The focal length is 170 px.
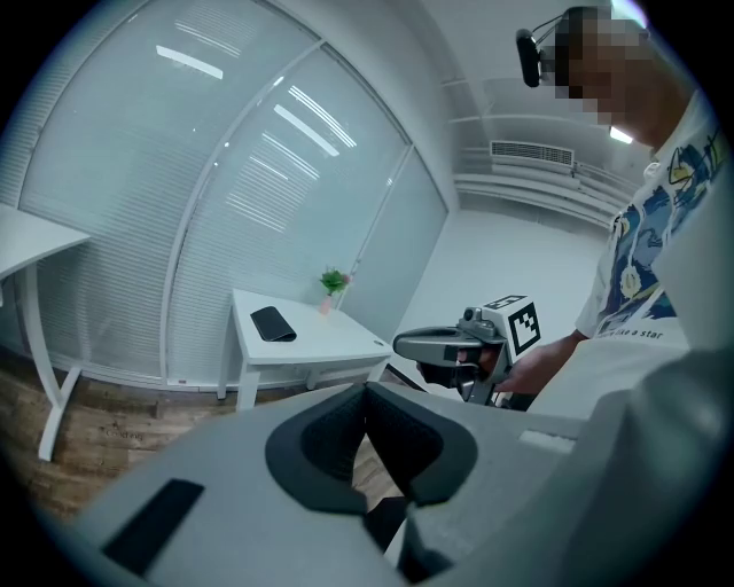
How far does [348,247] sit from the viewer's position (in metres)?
1.28

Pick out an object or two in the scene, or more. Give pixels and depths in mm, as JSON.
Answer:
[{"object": "mat", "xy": [273, 323], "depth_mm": 622}]

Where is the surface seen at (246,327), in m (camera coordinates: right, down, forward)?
(-0.435, 0.124, 0.544)

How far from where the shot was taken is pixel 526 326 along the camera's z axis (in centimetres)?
16.6

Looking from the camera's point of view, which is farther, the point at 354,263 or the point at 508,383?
the point at 354,263

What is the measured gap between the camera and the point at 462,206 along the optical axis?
218.9cm

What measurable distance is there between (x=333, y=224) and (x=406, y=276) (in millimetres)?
1095

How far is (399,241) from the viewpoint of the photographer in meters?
1.66

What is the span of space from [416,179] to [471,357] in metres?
1.86

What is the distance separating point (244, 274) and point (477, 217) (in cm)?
270.5

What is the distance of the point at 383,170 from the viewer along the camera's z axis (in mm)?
1242

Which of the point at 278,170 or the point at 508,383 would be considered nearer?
the point at 508,383

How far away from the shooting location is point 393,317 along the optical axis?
6.704 feet

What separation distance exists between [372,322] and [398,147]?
1.71 metres

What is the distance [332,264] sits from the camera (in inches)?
48.75

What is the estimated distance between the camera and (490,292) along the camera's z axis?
1.81 meters

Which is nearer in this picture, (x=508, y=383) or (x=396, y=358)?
(x=508, y=383)

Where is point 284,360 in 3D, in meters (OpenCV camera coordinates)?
(-0.261, 0.216, 0.501)
